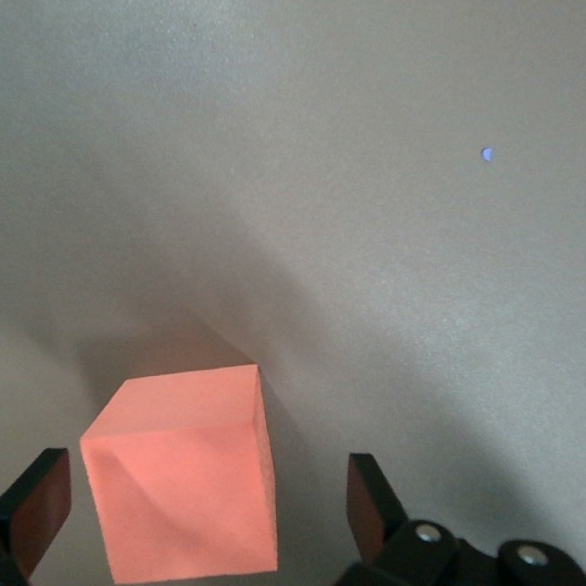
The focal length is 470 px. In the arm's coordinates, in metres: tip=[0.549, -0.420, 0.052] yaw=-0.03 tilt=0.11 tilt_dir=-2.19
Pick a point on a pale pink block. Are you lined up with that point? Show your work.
Pale pink block: pixel (177, 451)
Where the gripper would land: (209, 477)
Offset right in the image ≈ -0.010 m
Offset up in the image ≈ 0.011 m
Image right, in the arm's axes = (cos(yaw), sin(yaw)) = (cos(-0.03), sin(-0.03)) = (1.000, -0.030)
Image up, in the arm's axes = (-sin(yaw), cos(yaw)) = (0.030, 1.000)
Move = offset right * image right + offset up * image up = -0.010 * (1.000, -0.030) + 0.011 * (0.030, 1.000) = (-0.010, 0.011) m
New position = tip + move = (0.549, -0.420) + (-0.010, 0.011) = (0.539, -0.409) m
Length of the move = sqrt((-0.010)^2 + 0.011^2) = 0.015 m
Lined up (within 0.02 m)? 0.015 < 0.02, so yes
